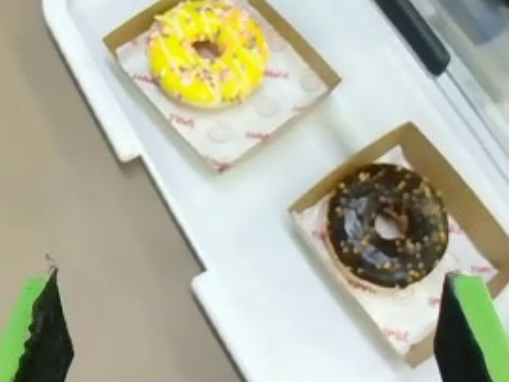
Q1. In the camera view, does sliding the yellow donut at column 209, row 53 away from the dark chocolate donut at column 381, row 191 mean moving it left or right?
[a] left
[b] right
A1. a

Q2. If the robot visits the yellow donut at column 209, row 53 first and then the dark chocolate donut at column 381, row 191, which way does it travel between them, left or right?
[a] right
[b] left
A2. a

